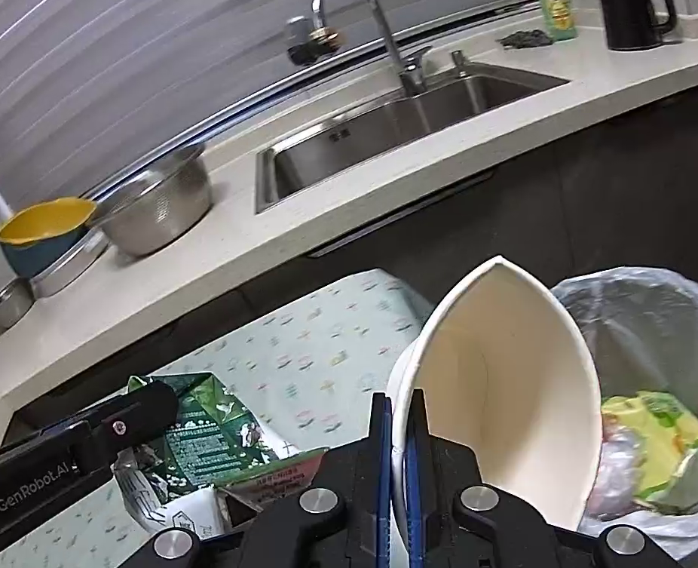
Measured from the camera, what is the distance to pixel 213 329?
26.08 inches

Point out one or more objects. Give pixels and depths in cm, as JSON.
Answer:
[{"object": "white paper bowl", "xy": [509, 390], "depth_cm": 14.4}, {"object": "bin", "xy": [683, 390], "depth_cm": 38.0}]

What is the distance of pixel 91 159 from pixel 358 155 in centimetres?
70.1

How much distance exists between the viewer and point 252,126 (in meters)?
1.09

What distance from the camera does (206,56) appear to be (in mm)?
1013

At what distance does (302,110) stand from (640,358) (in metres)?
0.92

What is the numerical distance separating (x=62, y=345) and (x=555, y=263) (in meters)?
0.84

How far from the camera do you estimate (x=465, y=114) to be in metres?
1.01

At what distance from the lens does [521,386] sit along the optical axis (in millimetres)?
142

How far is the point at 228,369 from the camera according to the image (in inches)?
20.99

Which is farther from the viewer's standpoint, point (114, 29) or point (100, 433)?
point (114, 29)

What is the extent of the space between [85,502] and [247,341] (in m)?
0.29

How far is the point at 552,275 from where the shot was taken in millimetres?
748

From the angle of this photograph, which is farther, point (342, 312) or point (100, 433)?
point (342, 312)

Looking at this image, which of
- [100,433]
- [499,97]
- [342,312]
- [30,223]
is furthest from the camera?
[30,223]

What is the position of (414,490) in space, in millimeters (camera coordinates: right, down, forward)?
(12, 39, 83)

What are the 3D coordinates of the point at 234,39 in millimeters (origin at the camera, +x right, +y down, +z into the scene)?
(-291, -592, 1008)

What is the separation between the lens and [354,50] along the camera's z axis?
3.530 ft
